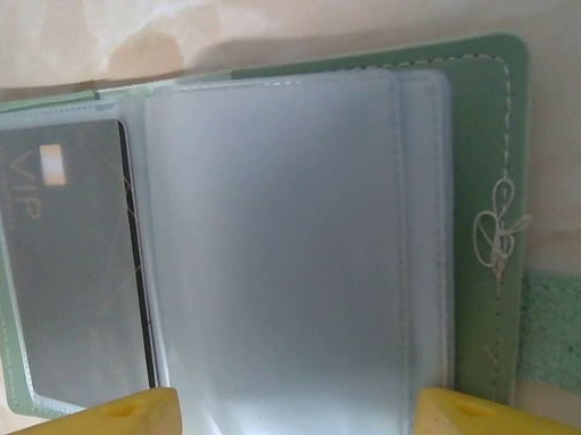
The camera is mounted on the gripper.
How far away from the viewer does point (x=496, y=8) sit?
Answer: approx. 7.9 cm
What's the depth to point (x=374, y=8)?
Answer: approx. 8.8 cm
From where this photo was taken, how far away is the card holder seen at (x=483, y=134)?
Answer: approx. 8.1 cm
